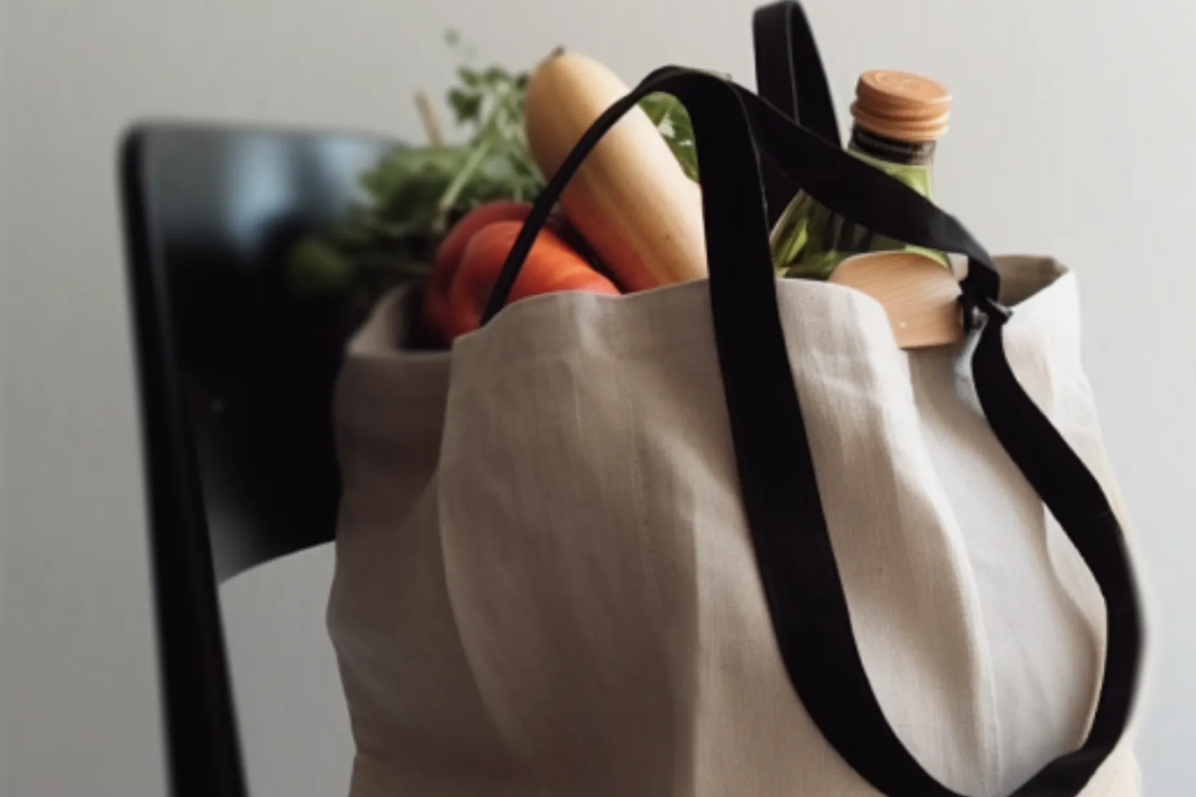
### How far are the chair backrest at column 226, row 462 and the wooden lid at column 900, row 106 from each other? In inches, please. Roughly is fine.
About 13in

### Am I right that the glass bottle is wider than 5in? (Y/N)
N

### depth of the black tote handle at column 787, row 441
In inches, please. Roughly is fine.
About 37in

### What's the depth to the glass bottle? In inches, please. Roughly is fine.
About 41in

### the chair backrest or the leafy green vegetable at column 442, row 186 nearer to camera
The chair backrest

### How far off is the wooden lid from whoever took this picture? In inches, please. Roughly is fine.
About 40in

